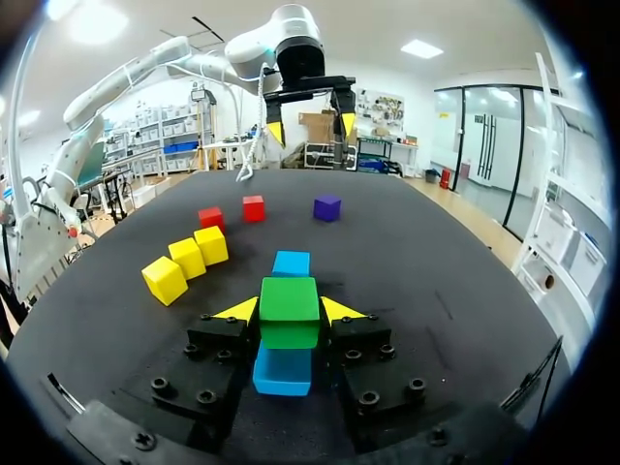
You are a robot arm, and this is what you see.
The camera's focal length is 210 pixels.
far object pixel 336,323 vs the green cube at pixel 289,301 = The green cube at pixel 289,301
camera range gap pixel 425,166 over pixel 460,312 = 157 inches
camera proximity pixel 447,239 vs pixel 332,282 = Pixel 332,282
